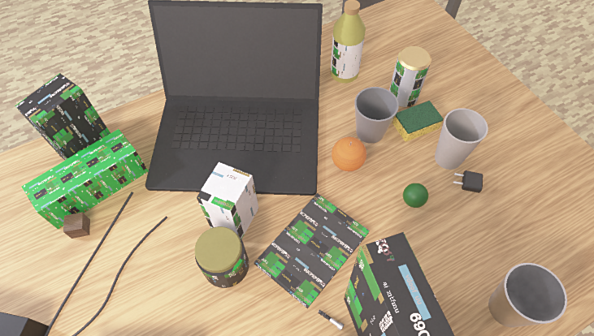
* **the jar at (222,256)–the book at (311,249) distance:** 17 cm
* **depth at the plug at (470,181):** 84 cm
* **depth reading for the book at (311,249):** 78 cm
